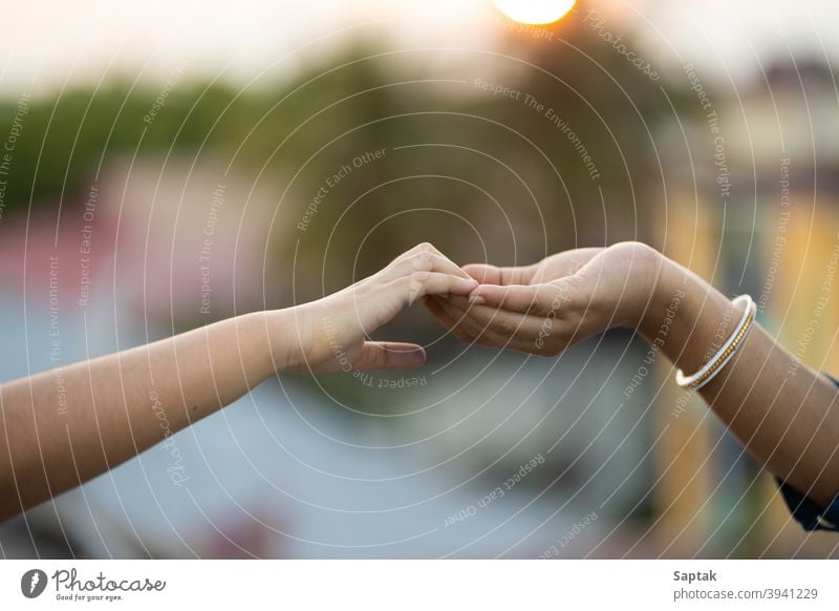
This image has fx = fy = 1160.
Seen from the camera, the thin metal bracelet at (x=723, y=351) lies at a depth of 68.4 cm.
